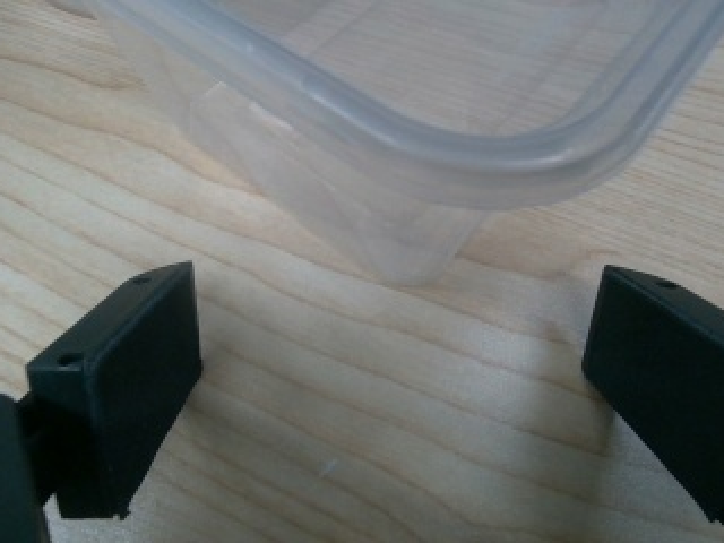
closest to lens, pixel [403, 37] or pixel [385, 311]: pixel [385, 311]
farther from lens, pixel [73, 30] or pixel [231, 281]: pixel [73, 30]
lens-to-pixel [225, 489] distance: 0.09 m
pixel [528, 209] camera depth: 0.12 m
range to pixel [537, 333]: 0.10 m
